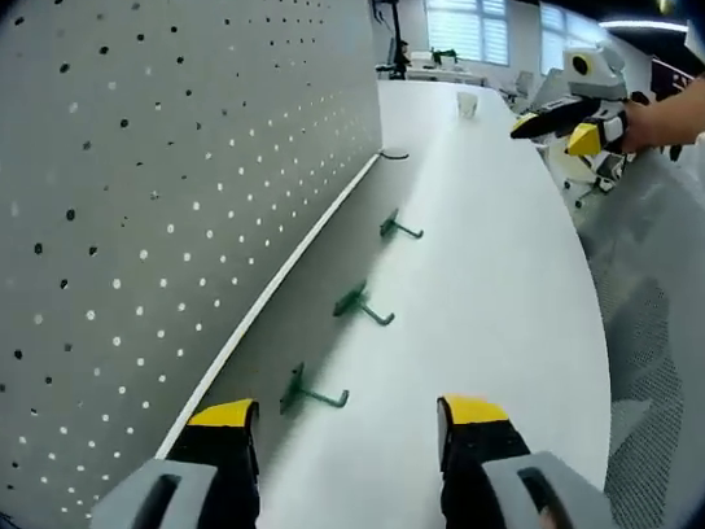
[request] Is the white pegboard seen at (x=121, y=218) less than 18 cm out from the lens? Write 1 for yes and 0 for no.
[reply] 1
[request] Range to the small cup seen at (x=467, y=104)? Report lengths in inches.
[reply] The depth is 27.5 in.
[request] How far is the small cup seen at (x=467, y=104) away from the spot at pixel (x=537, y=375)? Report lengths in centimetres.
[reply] My estimate is 81.8 cm.
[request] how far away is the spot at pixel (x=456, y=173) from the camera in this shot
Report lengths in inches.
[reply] 17.0 in.
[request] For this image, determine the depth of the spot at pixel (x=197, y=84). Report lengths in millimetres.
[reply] Approximately 134 mm.
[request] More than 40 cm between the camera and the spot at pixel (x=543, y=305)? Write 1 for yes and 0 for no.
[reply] 0
